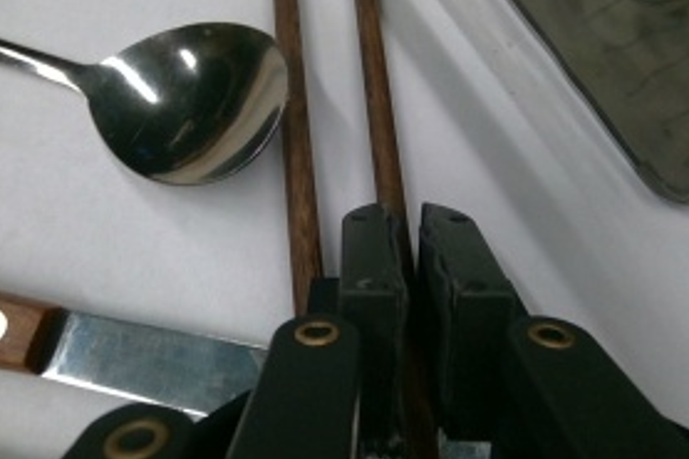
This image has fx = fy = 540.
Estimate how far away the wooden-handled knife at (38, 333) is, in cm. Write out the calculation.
True span ≈ 1.2 cm
Edge pixels: (31, 369), (45, 304)
Span in the image = √((45 - 31)² + (369 - 304)²) = 66 px
Depth = focal length · true span / span in the image = 540 · 1.2 / 66 = 9.8 cm
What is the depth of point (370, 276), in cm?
7.5
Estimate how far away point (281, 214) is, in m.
0.116
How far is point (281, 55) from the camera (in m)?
0.103
